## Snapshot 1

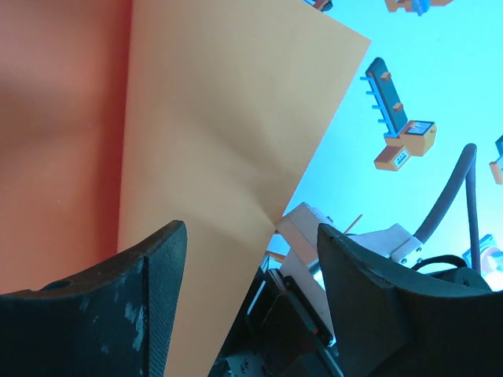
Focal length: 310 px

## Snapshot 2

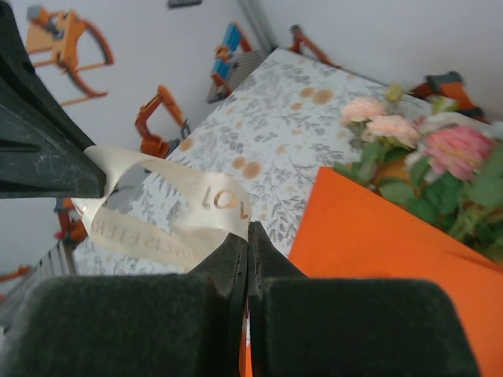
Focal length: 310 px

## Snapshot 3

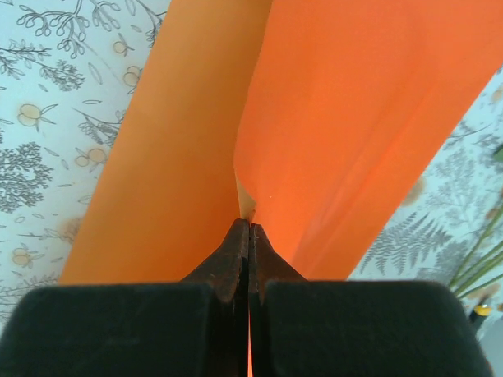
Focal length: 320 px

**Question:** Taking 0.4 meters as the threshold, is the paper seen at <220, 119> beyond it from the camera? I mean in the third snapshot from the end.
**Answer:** no

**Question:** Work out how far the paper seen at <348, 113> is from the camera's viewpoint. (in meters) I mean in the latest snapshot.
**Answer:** 0.257

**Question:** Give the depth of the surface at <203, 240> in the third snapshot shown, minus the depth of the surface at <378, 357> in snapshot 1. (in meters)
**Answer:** 0.197

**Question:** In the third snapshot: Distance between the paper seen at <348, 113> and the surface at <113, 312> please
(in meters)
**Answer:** 0.253

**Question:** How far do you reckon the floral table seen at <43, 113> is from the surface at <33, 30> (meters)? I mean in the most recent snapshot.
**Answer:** 0.049

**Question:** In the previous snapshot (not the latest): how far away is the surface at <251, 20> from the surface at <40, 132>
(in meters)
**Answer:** 0.720

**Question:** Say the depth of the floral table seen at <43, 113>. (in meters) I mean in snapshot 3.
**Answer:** 0.204

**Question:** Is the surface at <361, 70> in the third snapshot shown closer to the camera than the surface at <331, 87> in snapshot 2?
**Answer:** yes

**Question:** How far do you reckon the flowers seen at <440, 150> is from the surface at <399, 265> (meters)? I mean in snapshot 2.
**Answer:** 0.147

